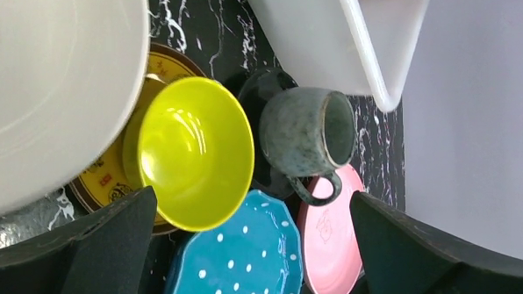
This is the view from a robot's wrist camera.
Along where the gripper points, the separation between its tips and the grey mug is 149 mm.
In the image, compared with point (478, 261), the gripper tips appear higher.
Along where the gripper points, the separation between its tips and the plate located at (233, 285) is 39 mm.
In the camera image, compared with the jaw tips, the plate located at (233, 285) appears lower.
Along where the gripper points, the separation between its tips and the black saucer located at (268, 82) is 222 mm.
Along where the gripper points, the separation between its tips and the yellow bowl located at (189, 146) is 114 mm.
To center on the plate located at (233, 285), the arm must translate left.
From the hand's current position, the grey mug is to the right.
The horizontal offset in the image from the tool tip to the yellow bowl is 59 mm to the left.
